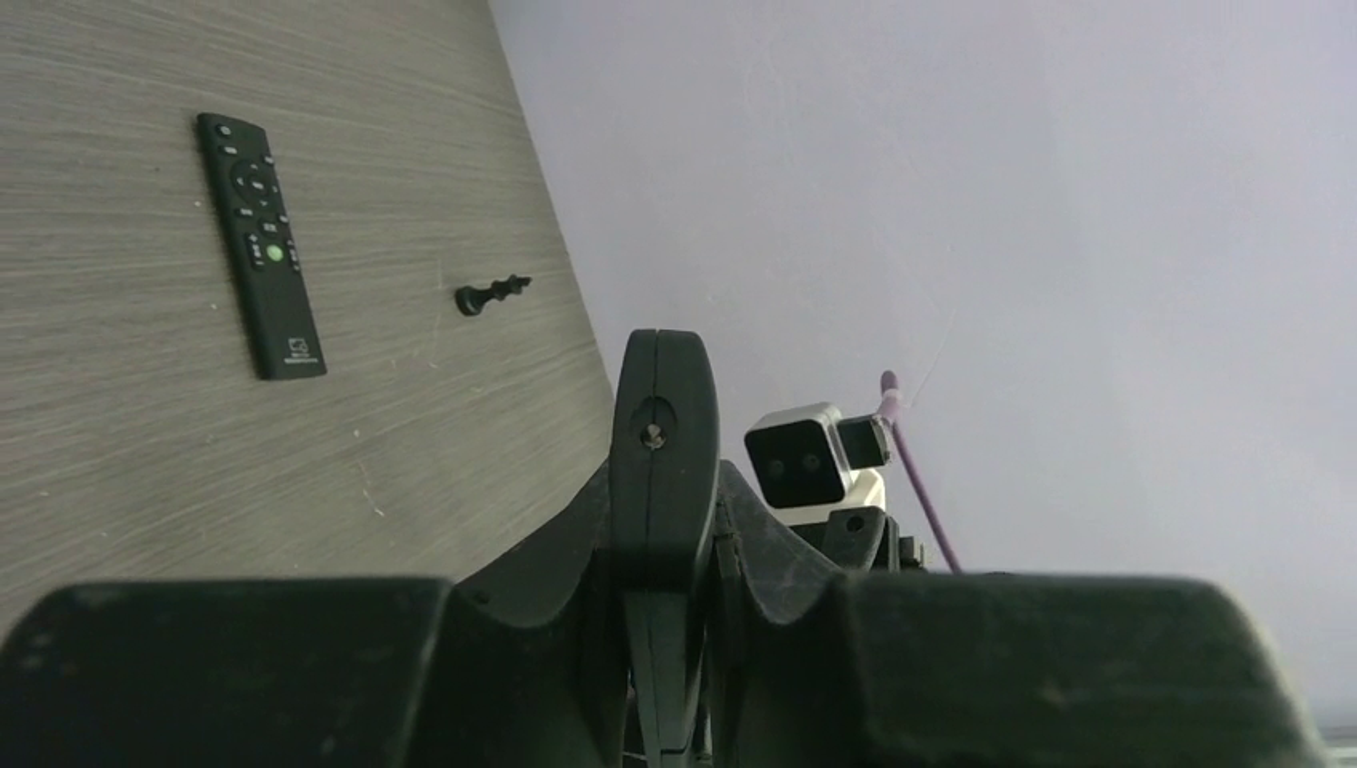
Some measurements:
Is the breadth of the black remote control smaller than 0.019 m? No
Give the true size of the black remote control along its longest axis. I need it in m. The longest measurement of the black remote control is around 0.151 m.
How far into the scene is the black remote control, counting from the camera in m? The black remote control is at a depth of 0.385 m.
